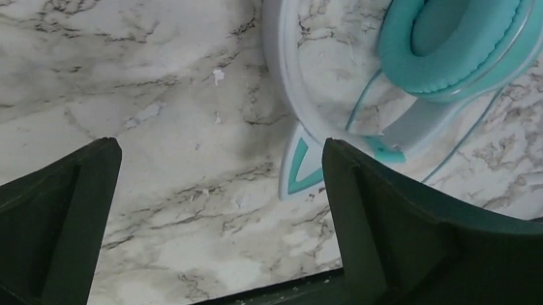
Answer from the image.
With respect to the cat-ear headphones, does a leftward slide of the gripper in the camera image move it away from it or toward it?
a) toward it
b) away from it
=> b
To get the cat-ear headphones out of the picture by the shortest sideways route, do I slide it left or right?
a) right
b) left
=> a
